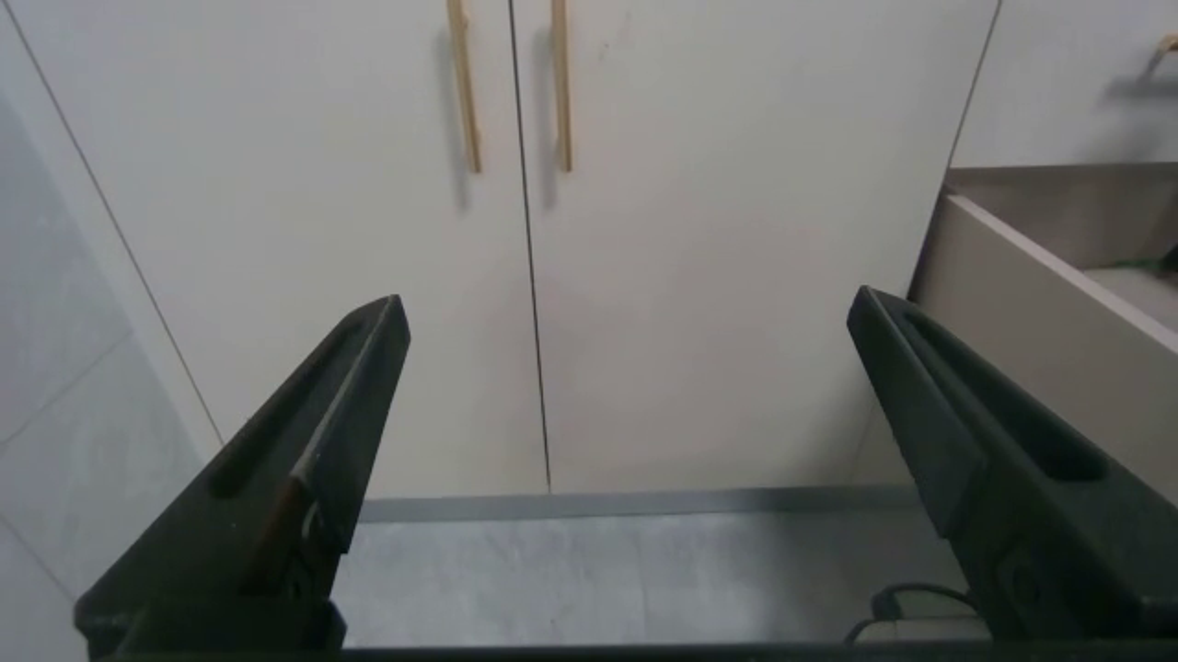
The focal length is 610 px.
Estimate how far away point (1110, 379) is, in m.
0.409
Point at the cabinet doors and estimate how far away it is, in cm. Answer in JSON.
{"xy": [718, 239], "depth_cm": 58.3}
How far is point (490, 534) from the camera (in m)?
0.872
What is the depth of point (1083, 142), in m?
0.531
